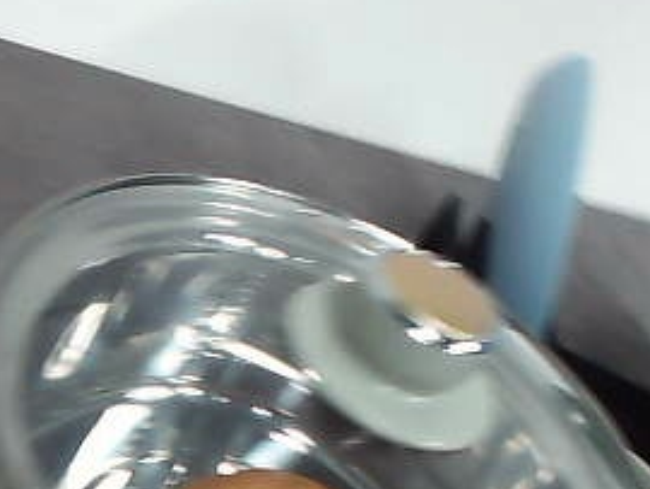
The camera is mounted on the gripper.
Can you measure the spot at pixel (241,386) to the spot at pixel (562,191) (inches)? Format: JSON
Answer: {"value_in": 7.5}
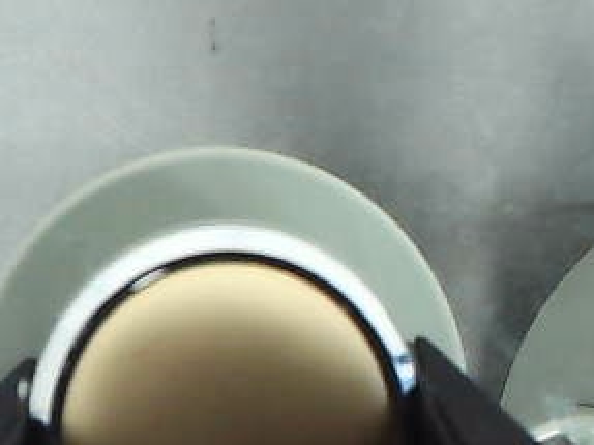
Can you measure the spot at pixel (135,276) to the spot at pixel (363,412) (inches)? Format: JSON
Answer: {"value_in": 1.2}
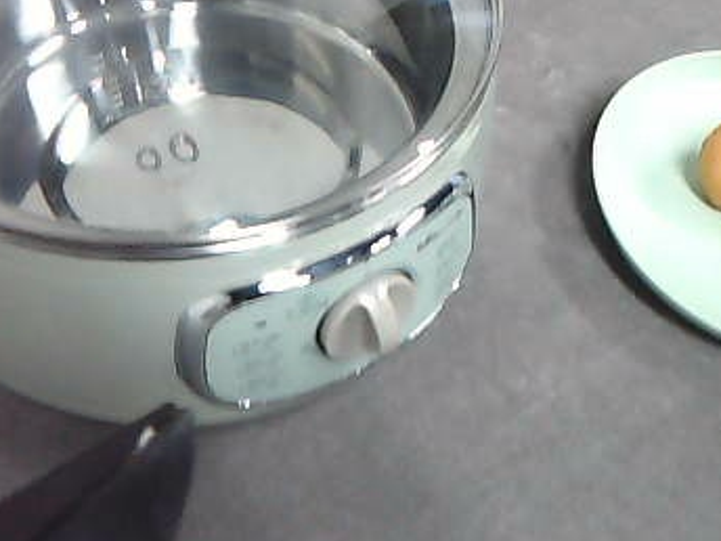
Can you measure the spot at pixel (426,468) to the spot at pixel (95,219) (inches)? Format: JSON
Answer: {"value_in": 6.9}
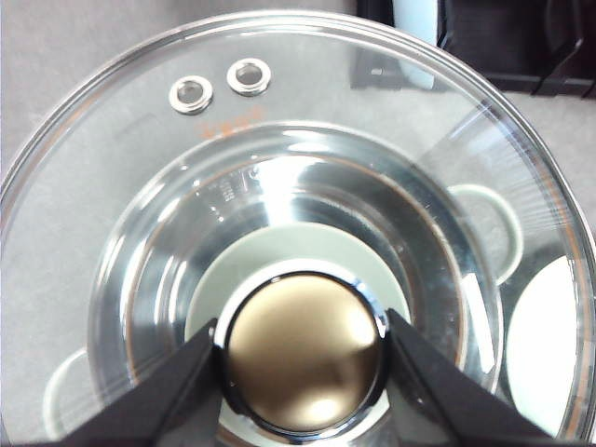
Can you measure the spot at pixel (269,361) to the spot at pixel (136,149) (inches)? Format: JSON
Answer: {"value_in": 4.6}
